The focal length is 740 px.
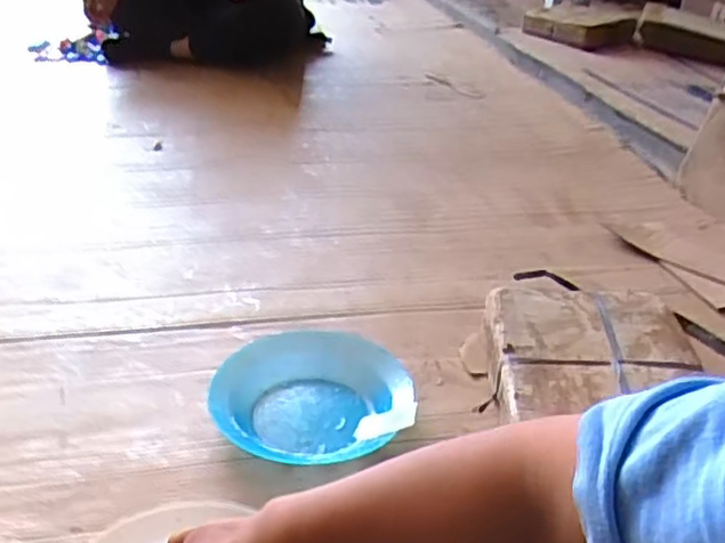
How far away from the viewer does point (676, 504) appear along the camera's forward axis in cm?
30.3

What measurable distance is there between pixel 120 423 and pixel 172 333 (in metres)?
0.160

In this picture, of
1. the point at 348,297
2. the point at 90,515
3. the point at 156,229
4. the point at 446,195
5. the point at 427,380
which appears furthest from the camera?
the point at 446,195

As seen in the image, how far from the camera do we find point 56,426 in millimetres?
777

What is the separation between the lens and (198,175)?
49.85 inches

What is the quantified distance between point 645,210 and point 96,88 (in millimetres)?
1124

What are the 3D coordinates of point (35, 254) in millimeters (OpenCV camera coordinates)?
(-462, -23, 1043)

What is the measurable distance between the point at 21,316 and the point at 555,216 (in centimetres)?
85.9

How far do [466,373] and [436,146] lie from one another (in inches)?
27.39

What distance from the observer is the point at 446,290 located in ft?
3.407

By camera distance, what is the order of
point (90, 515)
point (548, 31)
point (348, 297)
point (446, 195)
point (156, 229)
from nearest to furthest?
1. point (90, 515)
2. point (348, 297)
3. point (156, 229)
4. point (446, 195)
5. point (548, 31)

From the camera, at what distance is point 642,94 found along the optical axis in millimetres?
1727

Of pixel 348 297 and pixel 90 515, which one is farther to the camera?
pixel 348 297

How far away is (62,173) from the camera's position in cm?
127.5

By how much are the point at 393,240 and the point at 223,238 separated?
258 millimetres

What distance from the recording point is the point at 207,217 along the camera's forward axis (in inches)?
45.53

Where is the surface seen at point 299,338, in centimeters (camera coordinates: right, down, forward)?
(-7.4, 7.9, 87.4)

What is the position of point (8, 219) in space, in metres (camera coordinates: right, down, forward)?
(-0.546, -0.080, 1.137)

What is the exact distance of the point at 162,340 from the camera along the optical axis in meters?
0.905

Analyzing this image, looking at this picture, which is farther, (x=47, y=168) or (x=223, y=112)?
(x=223, y=112)

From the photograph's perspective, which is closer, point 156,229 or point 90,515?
point 90,515

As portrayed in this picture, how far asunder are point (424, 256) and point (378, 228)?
103mm

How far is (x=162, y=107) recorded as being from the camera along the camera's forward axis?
1.494 meters
